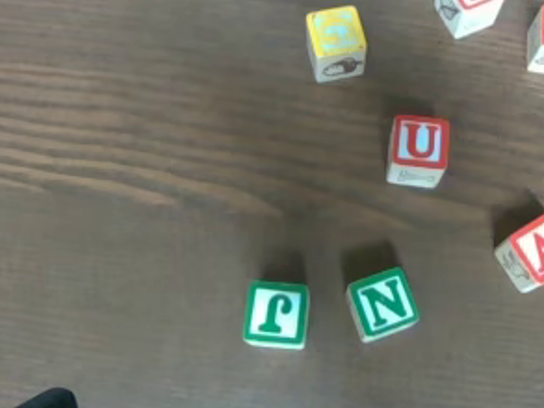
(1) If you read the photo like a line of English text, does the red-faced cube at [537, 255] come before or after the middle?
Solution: After
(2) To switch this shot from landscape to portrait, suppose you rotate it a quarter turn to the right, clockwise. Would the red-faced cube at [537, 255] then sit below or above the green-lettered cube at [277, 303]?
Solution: Below
